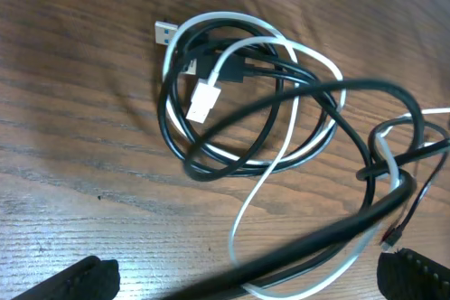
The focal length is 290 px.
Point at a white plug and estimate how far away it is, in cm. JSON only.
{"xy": [205, 93], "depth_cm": 17.6}
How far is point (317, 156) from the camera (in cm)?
24.1
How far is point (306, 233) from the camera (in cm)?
24.8
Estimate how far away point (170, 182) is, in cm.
18.7
